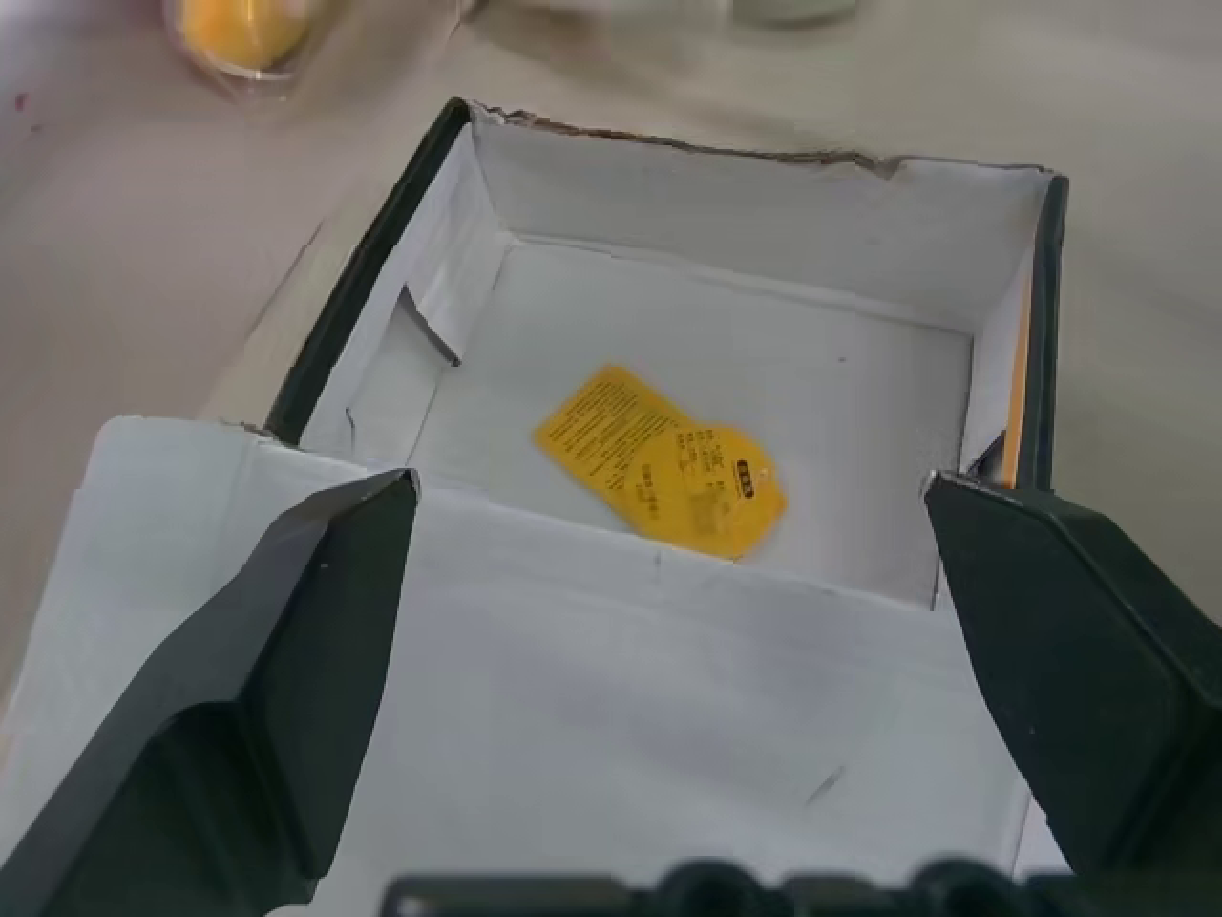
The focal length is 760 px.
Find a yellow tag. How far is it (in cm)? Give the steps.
Position in the image: (701, 488)
Endpoints: (630, 465), (783, 509)
Size in pixels = √((783 − 630)² + (509 − 465)²) = 159 px
Real size ≈ 4.6 cm
Distance from the camera = focal length × real size / size in pixels = 760 × 4.6 / 159 = 22.0 cm
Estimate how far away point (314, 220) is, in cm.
27.7
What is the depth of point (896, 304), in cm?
24.0
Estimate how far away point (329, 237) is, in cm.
27.2
